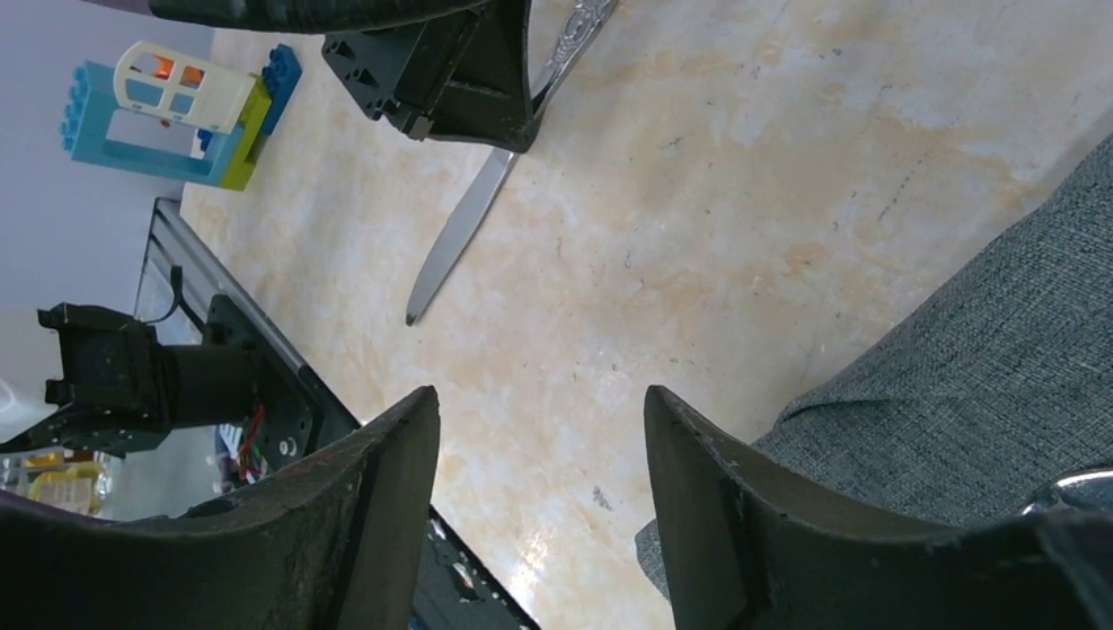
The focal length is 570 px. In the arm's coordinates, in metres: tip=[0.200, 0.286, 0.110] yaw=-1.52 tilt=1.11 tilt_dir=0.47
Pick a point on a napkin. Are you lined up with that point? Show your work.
Napkin: at (973, 356)
Going straight down, the gripper lands at: (700, 387)
Error right in the picture ≈ 0.090 m
Error up in the picture ≈ 0.010 m
Picture right, in the arm's axes = (cos(yaw), sin(yaw)) = (cos(-1.52), sin(-1.52)) = (0.051, -0.999)
Picture up, in the arm's axes = (-sin(yaw), cos(yaw)) = (0.999, 0.051)
Move = error right × picture right + error up × picture up = 0.090 × (0.051, -0.999) + 0.010 × (0.999, 0.051) = (0.015, -0.089) m
Target = tip + move = (0.200, 0.286) + (0.015, -0.089) = (0.215, 0.197) m
Length of the move = √(0.015² + (-0.089)²) = 0.090 m
Lined up (within 0.02 m)? 0.090 ≥ 0.02, so no
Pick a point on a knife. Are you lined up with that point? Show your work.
Knife: at (461, 242)
Going straight down, the gripper lands at: (700, 387)
Error right in the picture ≈ -0.138 m
Error up in the picture ≈ 0.076 m
Picture right, in the arm's axes = (cos(yaw), sin(yaw)) = (cos(-1.52), sin(-1.52)) = (0.051, -0.999)
Picture up, in the arm's axes = (-sin(yaw), cos(yaw)) = (0.999, 0.051)
Move = error right × picture right + error up × picture up = -0.138 × (0.051, -0.999) + 0.076 × (0.999, 0.051) = (0.069, 0.142) m
Target = tip + move = (0.200, 0.286) + (0.069, 0.142) = (0.269, 0.428) m
Length of the move = √(0.069² + 0.142²) = 0.158 m
Lined up (within 0.02 m)? 0.158 ≥ 0.02, so no
